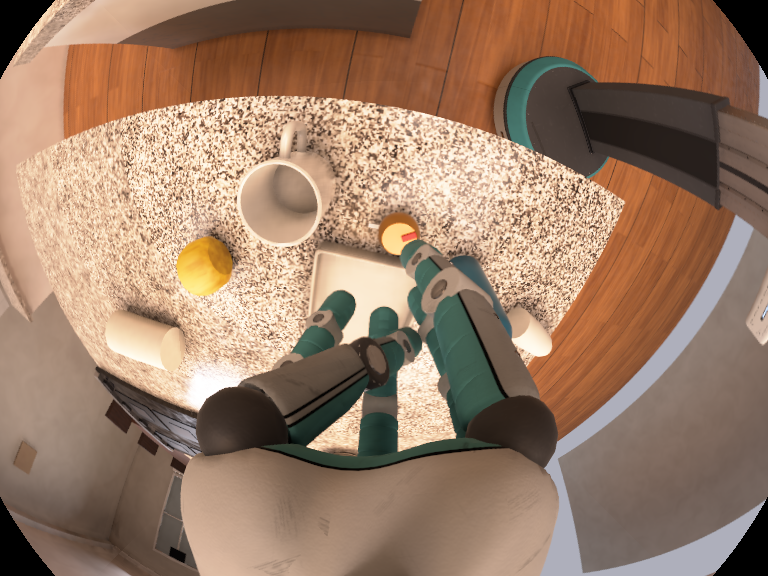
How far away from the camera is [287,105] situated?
243 mm

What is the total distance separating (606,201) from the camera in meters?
0.294

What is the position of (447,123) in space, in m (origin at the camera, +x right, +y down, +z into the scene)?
(0.074, -0.191, 0.258)

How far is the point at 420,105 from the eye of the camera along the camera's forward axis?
96.1 centimetres

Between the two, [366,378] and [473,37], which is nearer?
[366,378]

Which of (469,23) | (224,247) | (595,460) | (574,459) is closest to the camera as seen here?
(224,247)

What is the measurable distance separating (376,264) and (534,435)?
311 mm

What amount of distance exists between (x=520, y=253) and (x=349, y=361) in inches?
14.33

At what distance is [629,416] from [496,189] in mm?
5952

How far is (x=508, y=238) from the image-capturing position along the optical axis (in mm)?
344

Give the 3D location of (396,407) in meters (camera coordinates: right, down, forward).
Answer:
(0.006, 0.059, 0.121)

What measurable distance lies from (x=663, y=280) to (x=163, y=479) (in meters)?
7.596

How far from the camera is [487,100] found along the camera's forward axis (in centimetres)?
92.2

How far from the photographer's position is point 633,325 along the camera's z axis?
1789 mm

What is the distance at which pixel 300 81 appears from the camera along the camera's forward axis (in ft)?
2.894

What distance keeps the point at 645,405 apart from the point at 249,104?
6074mm

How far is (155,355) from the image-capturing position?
1.273 ft

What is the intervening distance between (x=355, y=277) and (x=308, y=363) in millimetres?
321

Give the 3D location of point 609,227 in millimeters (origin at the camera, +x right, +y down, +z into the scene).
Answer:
(378, -101, 319)

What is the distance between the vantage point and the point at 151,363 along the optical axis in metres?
0.397

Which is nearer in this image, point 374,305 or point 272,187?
point 272,187

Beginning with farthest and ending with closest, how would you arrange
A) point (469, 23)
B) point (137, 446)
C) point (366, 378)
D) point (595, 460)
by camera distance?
point (595, 460) → point (137, 446) → point (469, 23) → point (366, 378)

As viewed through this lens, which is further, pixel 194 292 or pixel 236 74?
pixel 236 74
